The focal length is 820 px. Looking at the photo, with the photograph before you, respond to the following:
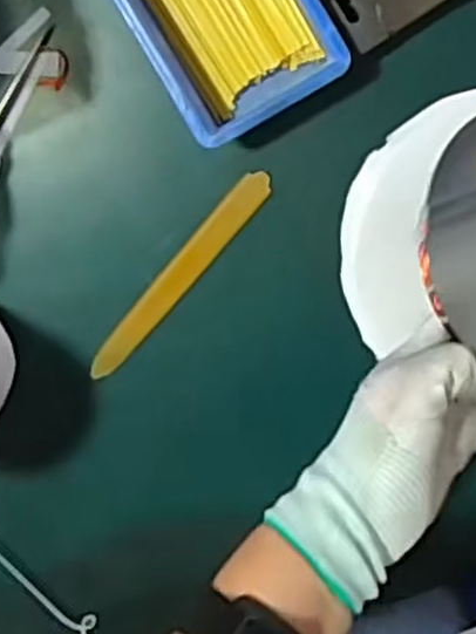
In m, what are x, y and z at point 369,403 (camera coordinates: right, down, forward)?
(0.062, 0.040, 0.391)

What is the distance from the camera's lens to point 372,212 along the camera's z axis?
1.654 ft

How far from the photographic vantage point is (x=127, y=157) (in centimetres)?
53.2

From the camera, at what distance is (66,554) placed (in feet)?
1.903

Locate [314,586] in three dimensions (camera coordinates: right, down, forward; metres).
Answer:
(0.034, 0.115, 0.370)

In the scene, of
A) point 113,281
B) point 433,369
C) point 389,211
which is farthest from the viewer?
point 113,281

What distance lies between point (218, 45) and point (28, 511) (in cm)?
32.2

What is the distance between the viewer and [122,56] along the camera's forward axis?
19.88 inches

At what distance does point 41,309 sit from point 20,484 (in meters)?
0.112

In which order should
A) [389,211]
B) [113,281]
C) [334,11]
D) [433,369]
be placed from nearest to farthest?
[433,369]
[334,11]
[389,211]
[113,281]

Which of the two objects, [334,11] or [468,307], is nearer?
[468,307]

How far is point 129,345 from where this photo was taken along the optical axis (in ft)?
1.766

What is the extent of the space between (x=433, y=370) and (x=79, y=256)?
26.8 centimetres

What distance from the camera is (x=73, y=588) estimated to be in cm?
58.6

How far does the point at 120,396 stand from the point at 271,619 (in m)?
0.248

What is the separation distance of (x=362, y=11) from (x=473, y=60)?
3.39 inches

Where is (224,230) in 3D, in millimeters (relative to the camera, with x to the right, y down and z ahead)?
(-8, -55, 518)

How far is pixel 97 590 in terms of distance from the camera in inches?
23.28

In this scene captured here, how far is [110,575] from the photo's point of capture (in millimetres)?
592

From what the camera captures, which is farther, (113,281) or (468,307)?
(113,281)

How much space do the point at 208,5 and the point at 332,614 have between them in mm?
335

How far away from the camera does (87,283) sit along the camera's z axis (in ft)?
1.852

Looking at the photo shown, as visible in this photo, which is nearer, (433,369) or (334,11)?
(433,369)
